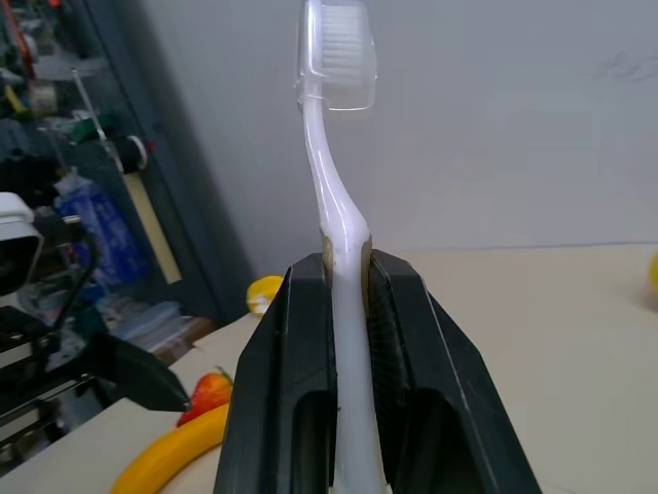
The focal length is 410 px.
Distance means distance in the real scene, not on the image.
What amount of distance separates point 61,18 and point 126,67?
7.73 inches

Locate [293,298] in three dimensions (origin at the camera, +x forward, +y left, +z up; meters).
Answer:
(0.070, 0.005, -0.009)

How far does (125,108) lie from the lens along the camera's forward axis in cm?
93.8

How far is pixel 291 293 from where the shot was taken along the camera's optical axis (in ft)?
0.235

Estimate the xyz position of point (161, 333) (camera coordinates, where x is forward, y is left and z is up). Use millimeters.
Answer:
(1063, 426, -230)

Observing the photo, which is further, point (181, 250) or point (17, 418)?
point (181, 250)

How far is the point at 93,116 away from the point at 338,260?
3.608ft

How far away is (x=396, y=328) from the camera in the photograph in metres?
0.066

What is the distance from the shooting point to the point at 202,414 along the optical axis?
1.386ft

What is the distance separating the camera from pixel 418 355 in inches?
2.38

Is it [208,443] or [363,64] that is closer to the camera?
[363,64]

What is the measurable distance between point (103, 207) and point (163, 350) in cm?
42.5

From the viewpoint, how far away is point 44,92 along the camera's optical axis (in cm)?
103.4

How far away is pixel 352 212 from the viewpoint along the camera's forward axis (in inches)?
3.78

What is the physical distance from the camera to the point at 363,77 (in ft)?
0.438

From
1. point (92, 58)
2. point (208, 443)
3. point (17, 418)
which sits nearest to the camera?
point (17, 418)

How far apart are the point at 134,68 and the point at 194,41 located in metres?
0.186

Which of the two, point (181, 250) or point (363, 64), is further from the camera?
point (181, 250)

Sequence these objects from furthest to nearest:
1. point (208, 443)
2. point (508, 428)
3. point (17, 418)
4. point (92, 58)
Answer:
1. point (92, 58)
2. point (208, 443)
3. point (17, 418)
4. point (508, 428)

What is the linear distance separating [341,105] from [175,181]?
91.2cm

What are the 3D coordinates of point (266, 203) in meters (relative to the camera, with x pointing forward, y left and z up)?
(0.895, 0.126, 0.095)

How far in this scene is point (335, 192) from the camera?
0.100 metres

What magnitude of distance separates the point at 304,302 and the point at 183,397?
0.153 metres
